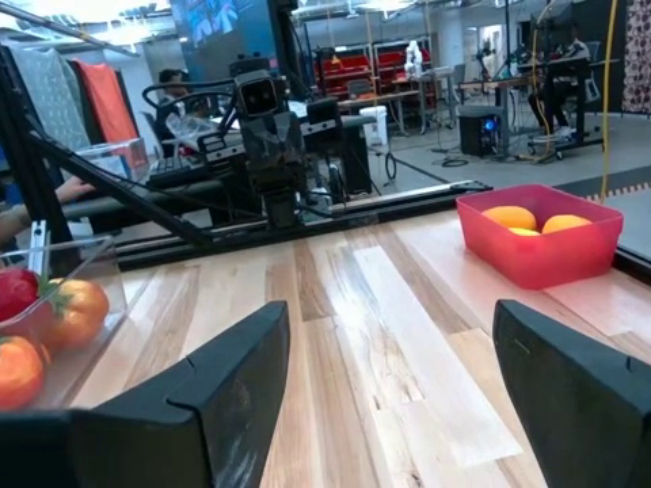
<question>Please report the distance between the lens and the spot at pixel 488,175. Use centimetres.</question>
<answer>400.8 cm</answer>
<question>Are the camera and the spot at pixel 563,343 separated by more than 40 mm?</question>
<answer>Yes</answer>
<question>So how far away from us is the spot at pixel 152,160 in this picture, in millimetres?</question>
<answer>1292 mm</answer>
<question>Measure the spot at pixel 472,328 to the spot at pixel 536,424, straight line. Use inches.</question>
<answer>14.0 in</answer>
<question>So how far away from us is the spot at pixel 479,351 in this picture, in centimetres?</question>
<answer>38.6 cm</answer>
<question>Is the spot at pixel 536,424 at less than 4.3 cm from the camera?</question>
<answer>No</answer>
